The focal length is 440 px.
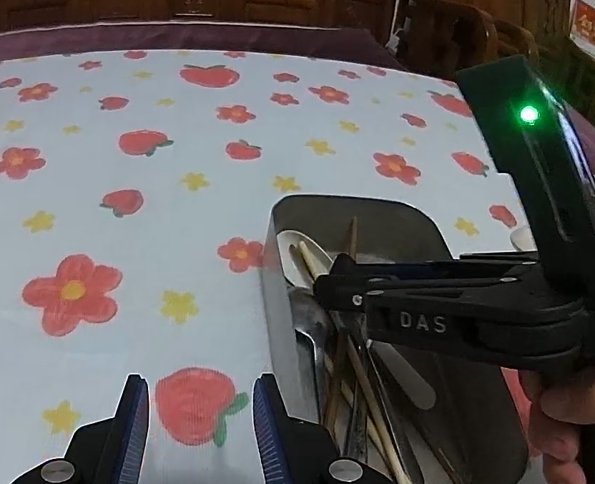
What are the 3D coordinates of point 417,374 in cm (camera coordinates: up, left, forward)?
(-7.7, -7.5, 25.1)

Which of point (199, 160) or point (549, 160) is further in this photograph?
point (199, 160)

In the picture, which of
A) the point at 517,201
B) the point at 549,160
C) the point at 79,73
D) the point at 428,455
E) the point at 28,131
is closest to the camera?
the point at 549,160

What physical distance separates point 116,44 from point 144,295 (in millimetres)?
872

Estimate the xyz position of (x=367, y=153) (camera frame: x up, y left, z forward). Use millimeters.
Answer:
(96, -79, 472)

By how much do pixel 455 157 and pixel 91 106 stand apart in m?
0.438

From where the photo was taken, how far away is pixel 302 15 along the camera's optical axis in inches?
47.09

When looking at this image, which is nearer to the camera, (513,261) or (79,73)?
(513,261)

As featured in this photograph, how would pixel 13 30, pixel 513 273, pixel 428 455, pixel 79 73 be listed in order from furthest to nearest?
pixel 13 30 → pixel 79 73 → pixel 428 455 → pixel 513 273

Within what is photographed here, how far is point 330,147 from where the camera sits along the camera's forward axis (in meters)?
0.464

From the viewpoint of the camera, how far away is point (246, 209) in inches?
14.23

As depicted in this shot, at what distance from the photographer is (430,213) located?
1.365ft

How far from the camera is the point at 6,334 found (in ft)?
0.753

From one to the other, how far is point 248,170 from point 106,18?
0.998 meters

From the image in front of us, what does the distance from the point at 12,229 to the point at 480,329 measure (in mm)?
327

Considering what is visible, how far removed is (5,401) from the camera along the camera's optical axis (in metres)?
0.198

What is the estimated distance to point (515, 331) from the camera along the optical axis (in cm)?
12.8

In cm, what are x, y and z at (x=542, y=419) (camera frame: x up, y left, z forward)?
(-7.1, -10.9, 15.7)

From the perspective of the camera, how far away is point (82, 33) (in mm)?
951

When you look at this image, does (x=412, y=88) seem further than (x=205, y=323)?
Yes

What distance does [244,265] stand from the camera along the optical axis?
316 mm

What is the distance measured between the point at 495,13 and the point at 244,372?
1.581m

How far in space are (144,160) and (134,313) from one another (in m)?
0.178
